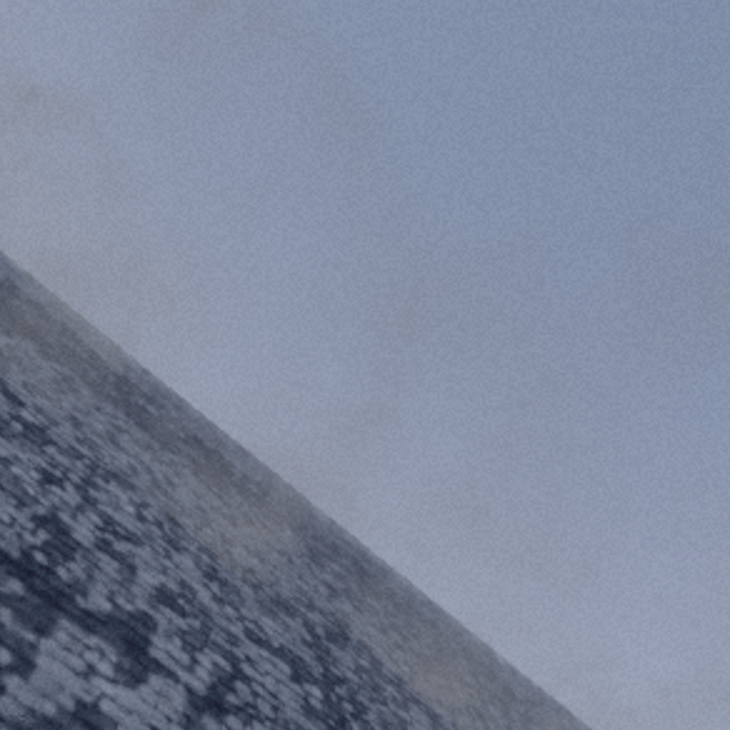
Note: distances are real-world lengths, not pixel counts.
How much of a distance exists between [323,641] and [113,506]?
3047mm

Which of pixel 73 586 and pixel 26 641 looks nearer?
pixel 26 641

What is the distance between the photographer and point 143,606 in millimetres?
7377

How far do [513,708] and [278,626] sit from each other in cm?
527

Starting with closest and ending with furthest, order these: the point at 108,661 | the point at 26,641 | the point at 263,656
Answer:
the point at 26,641, the point at 108,661, the point at 263,656

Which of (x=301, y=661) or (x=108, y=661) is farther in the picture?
(x=301, y=661)

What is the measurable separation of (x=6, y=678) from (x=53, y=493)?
2.42 m

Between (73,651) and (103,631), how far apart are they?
0.47 m

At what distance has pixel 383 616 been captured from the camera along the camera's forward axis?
11.7 metres

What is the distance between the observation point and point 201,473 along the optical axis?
35.1ft

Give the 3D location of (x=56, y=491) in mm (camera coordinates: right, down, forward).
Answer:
(-3085, 1236, 7694)

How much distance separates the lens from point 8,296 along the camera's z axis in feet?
33.4

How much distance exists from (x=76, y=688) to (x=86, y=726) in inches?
12.0

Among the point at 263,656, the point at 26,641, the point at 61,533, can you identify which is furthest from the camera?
the point at 263,656

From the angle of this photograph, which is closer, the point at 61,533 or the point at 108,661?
the point at 108,661

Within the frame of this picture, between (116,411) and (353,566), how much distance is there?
4363 mm

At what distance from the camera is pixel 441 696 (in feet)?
36.2

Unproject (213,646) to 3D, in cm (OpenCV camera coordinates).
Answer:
(-150, 267, 777)

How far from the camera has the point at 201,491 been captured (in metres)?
10.3

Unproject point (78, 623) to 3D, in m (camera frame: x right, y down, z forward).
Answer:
(-2.38, 2.10, 6.49)

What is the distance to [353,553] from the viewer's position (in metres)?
12.4

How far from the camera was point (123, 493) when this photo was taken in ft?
28.5

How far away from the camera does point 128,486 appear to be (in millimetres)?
8899
